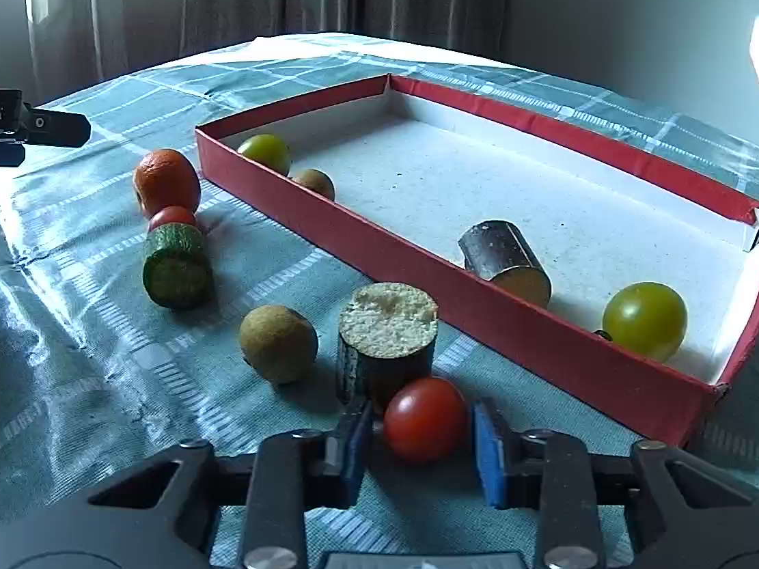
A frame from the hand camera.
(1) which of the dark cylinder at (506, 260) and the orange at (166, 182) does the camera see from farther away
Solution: Depth comparison of the dark cylinder at (506, 260) and the orange at (166, 182): the farther is the orange.
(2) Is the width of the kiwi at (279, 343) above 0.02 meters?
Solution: Yes.
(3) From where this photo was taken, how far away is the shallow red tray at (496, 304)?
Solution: The camera is separated from the shallow red tray at (496, 304) by 18.4 centimeters.
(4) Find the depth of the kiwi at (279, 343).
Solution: From the lens, the kiwi at (279, 343) is about 16.8 centimeters away.
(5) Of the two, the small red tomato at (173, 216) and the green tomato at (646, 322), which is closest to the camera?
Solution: Between the small red tomato at (173, 216) and the green tomato at (646, 322), the one closer to the camera is the green tomato.
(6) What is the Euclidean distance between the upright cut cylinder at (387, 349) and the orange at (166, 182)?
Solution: The Euclidean distance from the upright cut cylinder at (387, 349) to the orange at (166, 182) measures 16.2 centimeters.
